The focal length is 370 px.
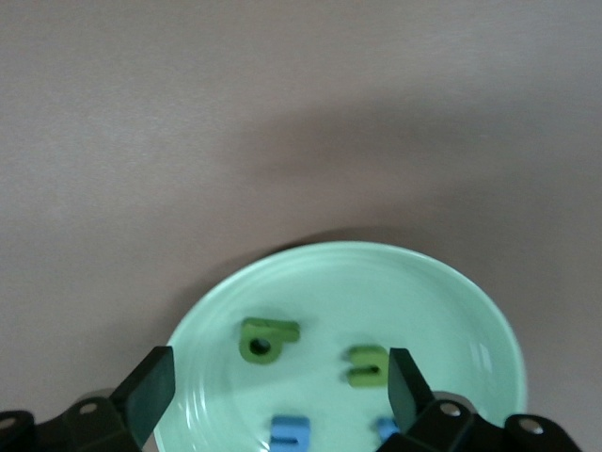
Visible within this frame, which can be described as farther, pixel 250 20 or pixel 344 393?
pixel 344 393

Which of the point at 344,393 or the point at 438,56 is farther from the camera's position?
the point at 344,393

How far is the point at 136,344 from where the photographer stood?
20.9 cm

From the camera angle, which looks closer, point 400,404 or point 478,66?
point 400,404

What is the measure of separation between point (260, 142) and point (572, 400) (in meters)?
0.26

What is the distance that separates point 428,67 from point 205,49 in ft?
0.36

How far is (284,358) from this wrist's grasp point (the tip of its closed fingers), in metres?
0.05

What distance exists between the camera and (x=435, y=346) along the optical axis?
21.2 centimetres

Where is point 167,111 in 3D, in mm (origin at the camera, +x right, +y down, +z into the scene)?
(-67, -59, 180)

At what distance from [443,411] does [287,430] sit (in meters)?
0.14

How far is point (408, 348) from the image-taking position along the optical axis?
8.37 inches

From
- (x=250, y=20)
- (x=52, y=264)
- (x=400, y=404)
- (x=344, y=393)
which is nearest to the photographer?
(x=400, y=404)

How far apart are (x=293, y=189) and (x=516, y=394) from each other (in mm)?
163

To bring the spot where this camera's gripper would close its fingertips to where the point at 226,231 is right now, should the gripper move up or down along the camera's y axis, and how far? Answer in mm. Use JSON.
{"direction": "up", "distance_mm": 62}

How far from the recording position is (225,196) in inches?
7.54

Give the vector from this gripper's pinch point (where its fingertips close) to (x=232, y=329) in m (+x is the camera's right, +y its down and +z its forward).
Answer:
(-0.029, -0.007, 0.039)

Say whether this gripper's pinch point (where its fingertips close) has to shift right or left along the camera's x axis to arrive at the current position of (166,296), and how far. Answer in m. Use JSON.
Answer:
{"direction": "left", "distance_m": 0.066}

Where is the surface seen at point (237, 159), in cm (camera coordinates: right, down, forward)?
(-3.4, -3.6, 18.7)

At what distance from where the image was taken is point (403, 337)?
0.21 metres

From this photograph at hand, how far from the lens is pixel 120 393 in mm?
116

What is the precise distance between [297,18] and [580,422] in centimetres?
30.2

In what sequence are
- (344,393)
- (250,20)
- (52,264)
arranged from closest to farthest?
1. (250,20)
2. (52,264)
3. (344,393)

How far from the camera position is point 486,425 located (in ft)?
0.34

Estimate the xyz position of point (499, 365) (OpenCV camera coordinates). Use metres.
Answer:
(0.108, 0.075, 0.201)

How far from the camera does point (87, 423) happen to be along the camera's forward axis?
97 mm

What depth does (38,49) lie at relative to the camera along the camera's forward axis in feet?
0.56

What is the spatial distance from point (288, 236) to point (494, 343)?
4.95 inches
